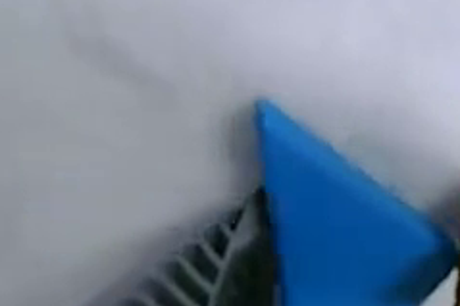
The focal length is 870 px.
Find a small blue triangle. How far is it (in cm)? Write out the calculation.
Location: (362, 256)
Edges: (280, 267), (456, 248)
Apparent span = √((456 - 280)² + (267 - 248)²) = 177 px
Physical span ≈ 2.3 cm
Distance from the camera = focal length · physical span / apparent span = 870 · 2.3 / 177 = 11.3 cm
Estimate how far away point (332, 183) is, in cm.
11.0
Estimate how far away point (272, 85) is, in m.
0.115
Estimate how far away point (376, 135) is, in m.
0.117
